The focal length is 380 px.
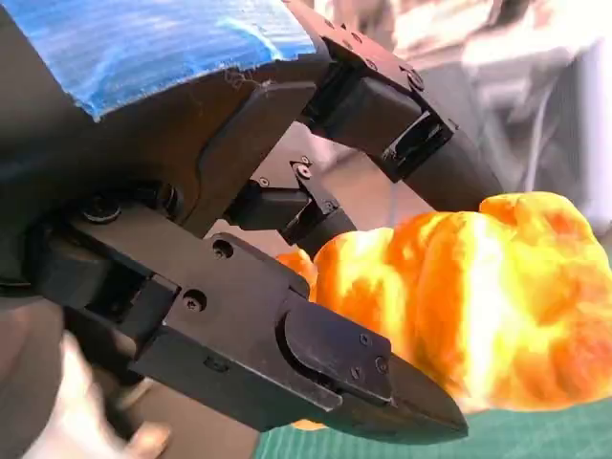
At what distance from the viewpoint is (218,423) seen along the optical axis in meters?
0.320

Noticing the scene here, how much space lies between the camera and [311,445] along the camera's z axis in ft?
0.889

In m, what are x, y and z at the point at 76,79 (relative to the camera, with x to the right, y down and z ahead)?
(-0.031, -0.021, 0.050)

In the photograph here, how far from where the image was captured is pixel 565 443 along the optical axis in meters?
0.215

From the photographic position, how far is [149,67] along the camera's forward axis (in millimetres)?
54

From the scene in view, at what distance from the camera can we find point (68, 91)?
50 millimetres

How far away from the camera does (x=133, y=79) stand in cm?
5.3

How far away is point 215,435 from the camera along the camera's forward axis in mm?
310

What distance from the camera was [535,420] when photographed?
0.230 m

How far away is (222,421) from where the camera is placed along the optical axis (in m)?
0.320
